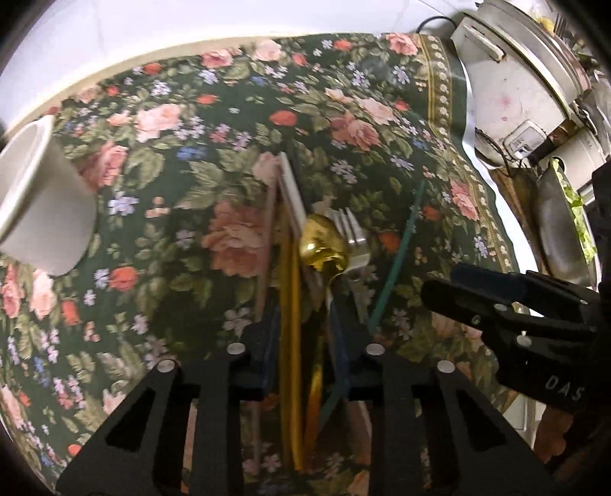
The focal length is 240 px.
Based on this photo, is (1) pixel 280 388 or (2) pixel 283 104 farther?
(2) pixel 283 104

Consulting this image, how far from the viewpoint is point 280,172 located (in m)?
0.185

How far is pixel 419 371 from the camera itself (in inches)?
2.57

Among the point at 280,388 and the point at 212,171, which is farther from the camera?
the point at 212,171

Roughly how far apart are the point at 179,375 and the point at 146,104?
0.270m

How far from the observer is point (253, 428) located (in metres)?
0.116

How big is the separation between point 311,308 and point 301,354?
0.032m

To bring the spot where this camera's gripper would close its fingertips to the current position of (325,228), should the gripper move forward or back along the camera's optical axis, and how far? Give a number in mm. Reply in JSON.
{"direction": "forward", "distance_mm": 28}

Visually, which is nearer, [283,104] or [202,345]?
[202,345]

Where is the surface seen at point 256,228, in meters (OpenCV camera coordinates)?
(-0.035, -0.012, 0.165)

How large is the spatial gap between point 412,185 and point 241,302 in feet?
0.613

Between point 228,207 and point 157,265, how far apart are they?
6.7 centimetres

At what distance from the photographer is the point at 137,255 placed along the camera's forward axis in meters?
0.135

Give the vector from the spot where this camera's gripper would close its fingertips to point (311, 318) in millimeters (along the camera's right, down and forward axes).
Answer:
(4, 14, 21)

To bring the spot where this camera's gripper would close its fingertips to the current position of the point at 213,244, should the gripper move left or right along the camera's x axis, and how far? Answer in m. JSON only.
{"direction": "left", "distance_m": 0.064}

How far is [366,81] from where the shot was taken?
0.859 ft

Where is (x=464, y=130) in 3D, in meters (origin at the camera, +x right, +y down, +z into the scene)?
(0.244, -0.179, 0.269)

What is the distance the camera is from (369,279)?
17.0cm

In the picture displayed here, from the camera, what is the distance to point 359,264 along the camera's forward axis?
0.534 feet

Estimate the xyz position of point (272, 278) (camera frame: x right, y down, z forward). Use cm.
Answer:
(-2.2, 2.2, 15.5)

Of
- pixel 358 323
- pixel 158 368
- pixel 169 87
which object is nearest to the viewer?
pixel 158 368

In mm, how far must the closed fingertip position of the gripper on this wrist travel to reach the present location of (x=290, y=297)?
24

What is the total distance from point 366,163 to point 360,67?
178 millimetres

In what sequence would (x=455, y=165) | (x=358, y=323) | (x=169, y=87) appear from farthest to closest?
(x=455, y=165) → (x=169, y=87) → (x=358, y=323)

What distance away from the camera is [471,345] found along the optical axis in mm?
172

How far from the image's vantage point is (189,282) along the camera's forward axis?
0.140 meters

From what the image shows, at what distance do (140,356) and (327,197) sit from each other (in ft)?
0.599
